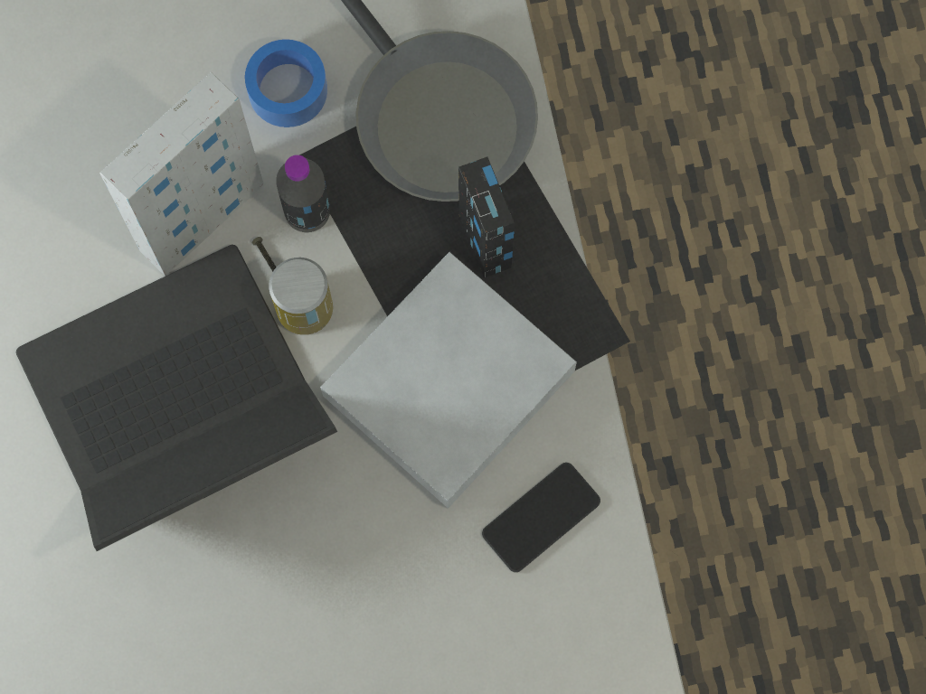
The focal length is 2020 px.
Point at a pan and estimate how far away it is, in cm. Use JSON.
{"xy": [441, 108], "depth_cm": 270.3}
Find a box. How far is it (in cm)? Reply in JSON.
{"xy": [448, 379], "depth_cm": 255.8}
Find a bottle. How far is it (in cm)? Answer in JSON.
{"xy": [303, 194], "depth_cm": 253.8}
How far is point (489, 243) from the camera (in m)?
2.511
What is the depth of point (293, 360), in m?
2.608
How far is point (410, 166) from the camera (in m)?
2.682
